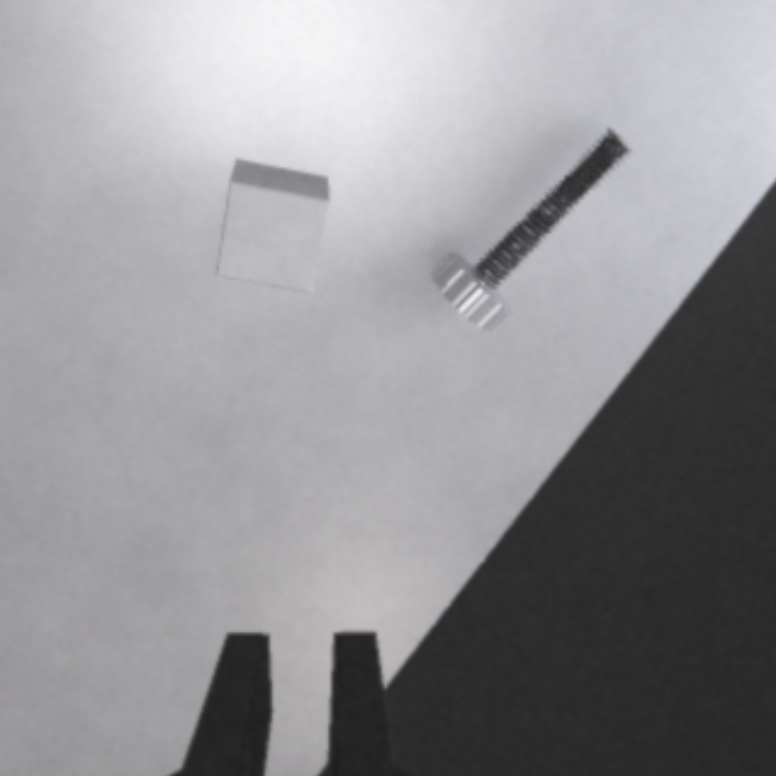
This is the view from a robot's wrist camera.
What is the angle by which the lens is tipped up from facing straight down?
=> 26 degrees
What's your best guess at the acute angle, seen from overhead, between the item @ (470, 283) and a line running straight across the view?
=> 47 degrees
